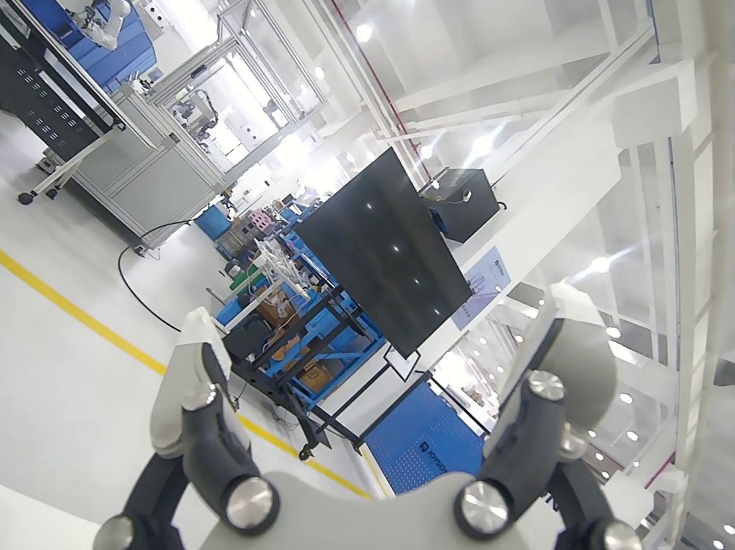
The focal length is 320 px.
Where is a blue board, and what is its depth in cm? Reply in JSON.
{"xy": [432, 446], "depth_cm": 303.1}
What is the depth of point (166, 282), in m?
2.493
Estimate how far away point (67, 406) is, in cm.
104.4
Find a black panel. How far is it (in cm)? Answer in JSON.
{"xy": [386, 254], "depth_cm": 220.9}
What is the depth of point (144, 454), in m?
1.185
